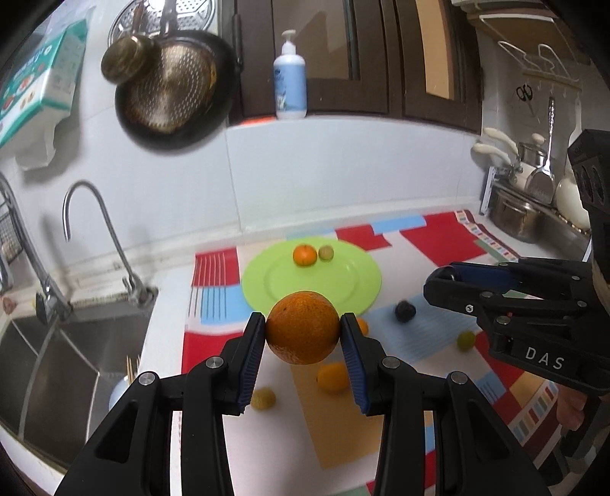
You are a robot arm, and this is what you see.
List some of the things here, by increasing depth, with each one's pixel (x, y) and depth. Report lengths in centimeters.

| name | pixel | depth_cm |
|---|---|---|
| dark purple fruit | [448, 272] | 14.1 |
| small green fruit | [466, 340] | 22.7 |
| black frying pan | [189, 90] | 25.5 |
| dark purple fruit | [404, 311] | 28.2 |
| metal faucet | [138, 295] | 34.2 |
| green plate | [351, 281] | 36.1 |

